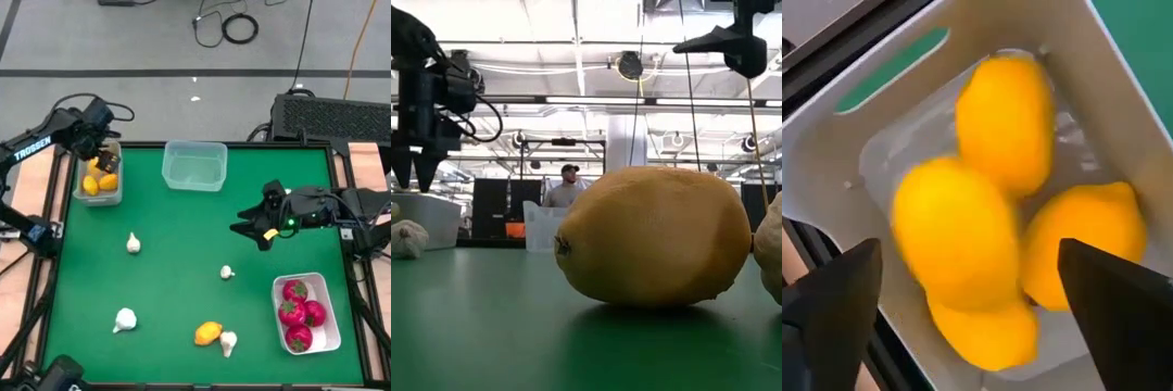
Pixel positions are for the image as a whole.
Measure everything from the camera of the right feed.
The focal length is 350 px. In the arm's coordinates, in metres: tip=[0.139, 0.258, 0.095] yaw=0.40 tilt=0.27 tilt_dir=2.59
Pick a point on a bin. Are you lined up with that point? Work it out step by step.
Bin: pixel (1155, 163)
Going straight down, the gripper lands at: (979, 233)
Error right in the picture ≈ 0.064 m
Error up in the picture ≈ 0.029 m
Picture right, in the arm's axes = (cos(yaw), sin(yaw)) = (cos(0.40), sin(0.40)) = (0.921, 0.389)
Picture up, in the arm's axes = (-sin(yaw), cos(yaw)) = (-0.389, 0.921)
Move = error right * picture right + error up * picture up = 0.064 * (0.921, 0.389) + 0.029 * (-0.389, 0.921) = (0.048, 0.052) m
Target = tip + move = (0.139, 0.258) + (0.048, 0.052) = (0.187, 0.310) m
Distance to move = sqrt(0.048^2 + 0.052^2) = 0.071 m
Lined up (within 0.02 m)? 0.071 >= 0.02, so no
